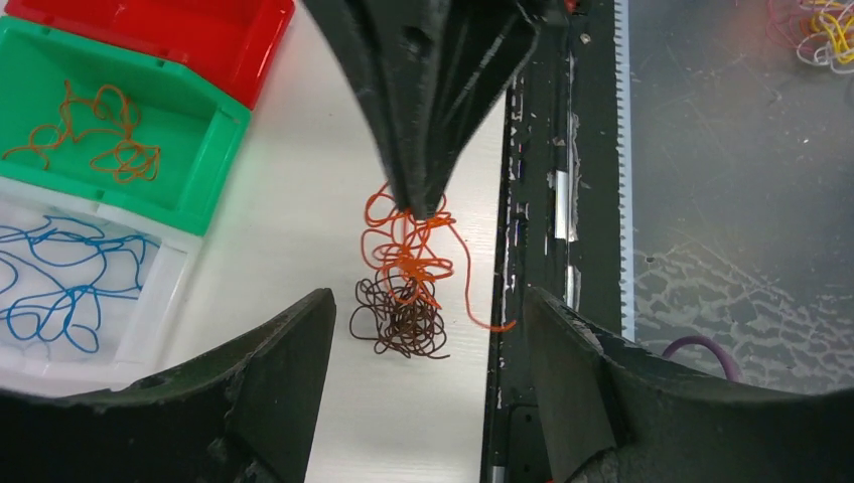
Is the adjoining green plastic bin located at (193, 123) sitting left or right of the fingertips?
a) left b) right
a
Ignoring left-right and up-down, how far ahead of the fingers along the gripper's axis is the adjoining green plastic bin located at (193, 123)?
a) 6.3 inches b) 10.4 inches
b
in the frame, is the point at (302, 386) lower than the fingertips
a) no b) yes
b
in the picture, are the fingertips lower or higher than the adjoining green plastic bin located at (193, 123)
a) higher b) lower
b
